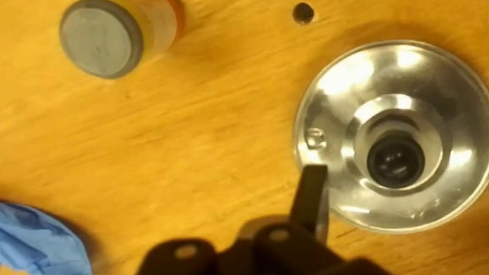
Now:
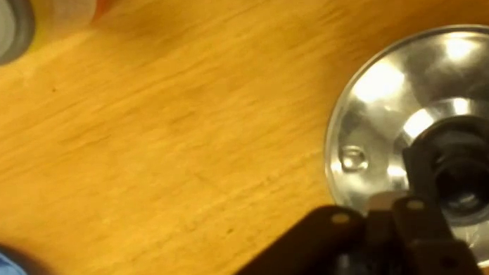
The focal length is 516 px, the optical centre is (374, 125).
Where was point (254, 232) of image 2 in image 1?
hidden
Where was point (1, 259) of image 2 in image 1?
[62, 229]
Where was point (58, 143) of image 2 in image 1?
[123, 139]
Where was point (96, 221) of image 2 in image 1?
[144, 205]
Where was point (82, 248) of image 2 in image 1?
[128, 227]
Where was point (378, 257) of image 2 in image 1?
on the gripper
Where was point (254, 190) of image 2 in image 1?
[275, 191]
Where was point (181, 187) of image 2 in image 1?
[217, 184]
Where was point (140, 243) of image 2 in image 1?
[176, 227]
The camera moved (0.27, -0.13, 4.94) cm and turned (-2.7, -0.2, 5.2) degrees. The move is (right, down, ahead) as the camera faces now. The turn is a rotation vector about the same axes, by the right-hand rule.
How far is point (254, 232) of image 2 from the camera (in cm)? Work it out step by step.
In image 1: hidden, so can't triangulate
Depth by eye ≈ 21.6 cm
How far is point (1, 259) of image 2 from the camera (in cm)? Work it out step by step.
In image 1: (62, 229)
Lens distortion: small
Corrected for the turn = (62, 229) rotated by (2.7, 0.2, -5.2) degrees = (77, 231)
Disparity in x = 77 − 1 = 76 px
Pixels from centre = 77 − 374 = -297 px
Depth = (focal length × move right − pixels from centre × move ahead) / disparity = (516 × 0.27 − (-297) × 4.94) / 76 = (139.32 − (-1467.18)) / 76 = 1606.5 / 76 = 21.1 cm
